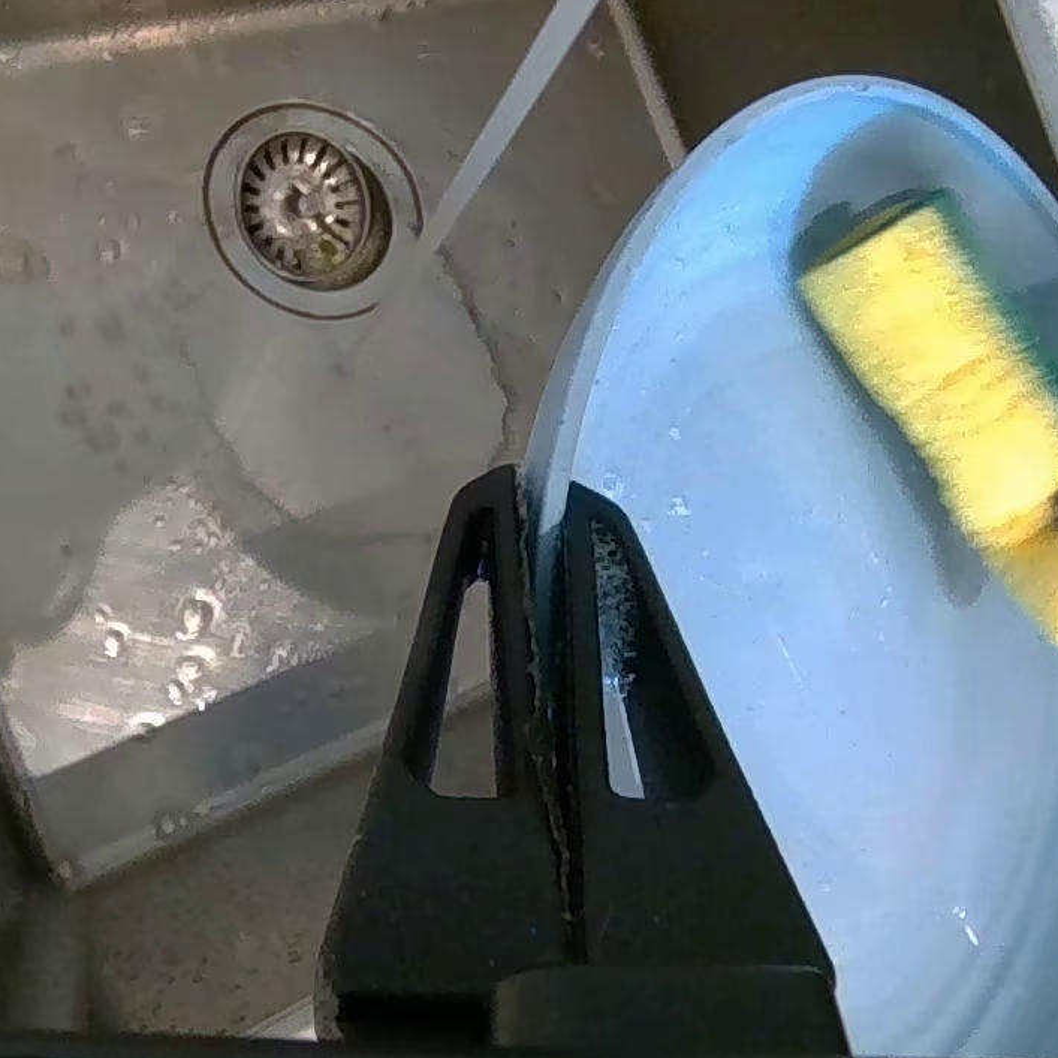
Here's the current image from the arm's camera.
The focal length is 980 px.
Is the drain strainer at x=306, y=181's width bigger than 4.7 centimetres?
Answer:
Yes
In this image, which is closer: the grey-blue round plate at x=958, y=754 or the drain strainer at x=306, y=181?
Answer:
The grey-blue round plate
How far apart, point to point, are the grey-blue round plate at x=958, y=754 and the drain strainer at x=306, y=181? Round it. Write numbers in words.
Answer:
Forty-two centimetres
